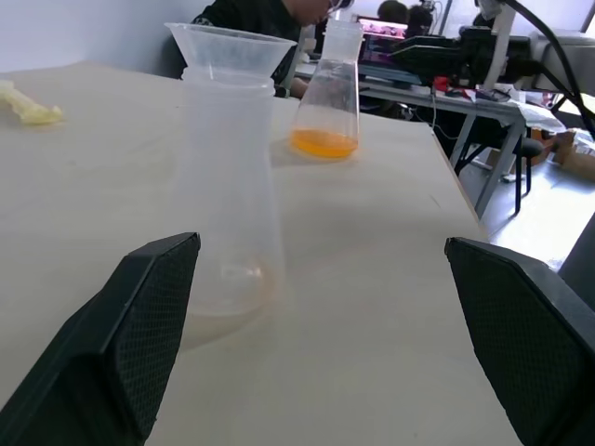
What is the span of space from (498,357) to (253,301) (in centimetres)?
15.6

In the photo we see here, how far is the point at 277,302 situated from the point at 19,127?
0.39 m

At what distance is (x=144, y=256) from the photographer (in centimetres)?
7.5

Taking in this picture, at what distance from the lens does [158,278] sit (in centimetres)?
7.2

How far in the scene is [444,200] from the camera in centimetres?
40.4

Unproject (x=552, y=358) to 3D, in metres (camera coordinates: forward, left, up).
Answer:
(0.062, -0.044, -0.023)

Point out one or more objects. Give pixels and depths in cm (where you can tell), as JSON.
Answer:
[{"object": "orange liquid", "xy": [322, 143], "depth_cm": 45.8}, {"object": "funnel", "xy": [229, 46]}]

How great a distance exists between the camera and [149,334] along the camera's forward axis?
0.221ft

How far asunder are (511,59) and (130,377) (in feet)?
1.29

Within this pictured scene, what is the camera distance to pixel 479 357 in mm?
85

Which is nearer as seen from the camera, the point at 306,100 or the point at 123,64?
the point at 306,100

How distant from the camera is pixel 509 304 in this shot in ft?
0.24

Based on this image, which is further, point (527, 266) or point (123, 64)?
point (123, 64)

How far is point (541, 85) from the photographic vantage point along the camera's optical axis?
1.097ft

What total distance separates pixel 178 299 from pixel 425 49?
1.190 ft

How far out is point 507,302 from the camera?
74mm

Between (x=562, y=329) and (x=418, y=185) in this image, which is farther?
(x=418, y=185)

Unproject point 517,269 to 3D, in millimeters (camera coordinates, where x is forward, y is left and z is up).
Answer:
(73, -44, -9)
